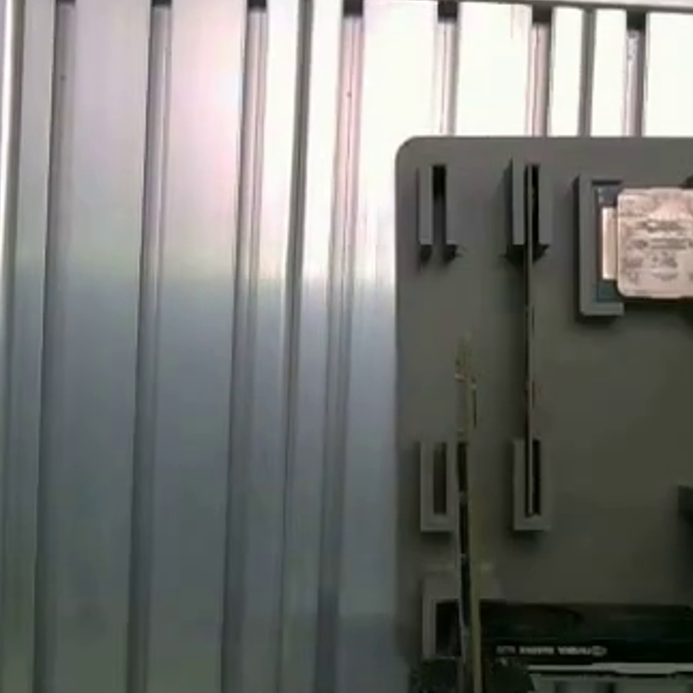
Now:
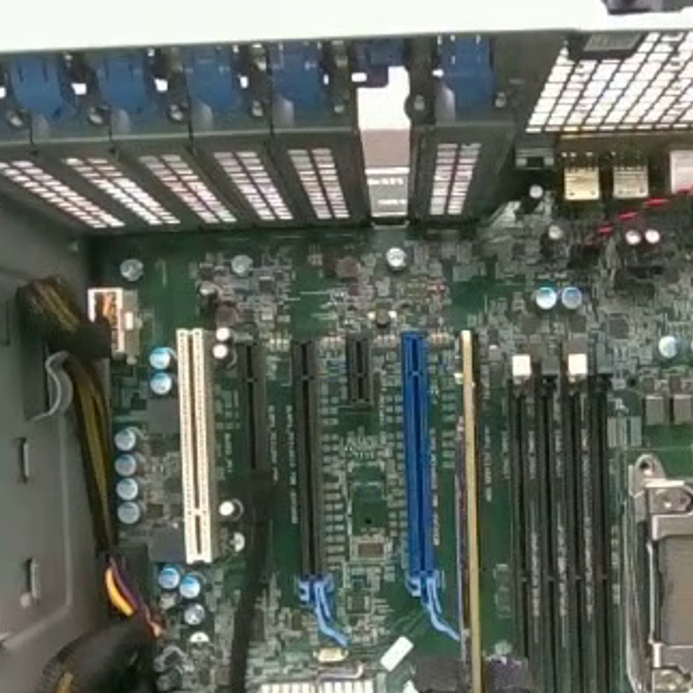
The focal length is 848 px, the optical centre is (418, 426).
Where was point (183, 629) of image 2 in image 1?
out of view
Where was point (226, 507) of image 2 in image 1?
out of view
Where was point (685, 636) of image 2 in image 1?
out of view
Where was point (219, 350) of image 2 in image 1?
out of view
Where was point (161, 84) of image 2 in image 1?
out of view
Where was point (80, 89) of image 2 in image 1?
out of view
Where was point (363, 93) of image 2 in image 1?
out of view
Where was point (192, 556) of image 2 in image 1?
out of view
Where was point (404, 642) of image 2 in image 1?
out of view
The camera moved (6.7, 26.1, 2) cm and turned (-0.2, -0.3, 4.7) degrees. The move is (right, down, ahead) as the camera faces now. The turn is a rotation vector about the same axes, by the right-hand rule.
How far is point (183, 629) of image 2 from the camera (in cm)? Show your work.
Same point in image 1: out of view, so can't triangulate
Estimated depth ≈ 32.5 cm
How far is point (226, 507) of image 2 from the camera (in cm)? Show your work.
Same point in image 1: out of view, so can't triangulate
Estimated depth ≈ 31.3 cm
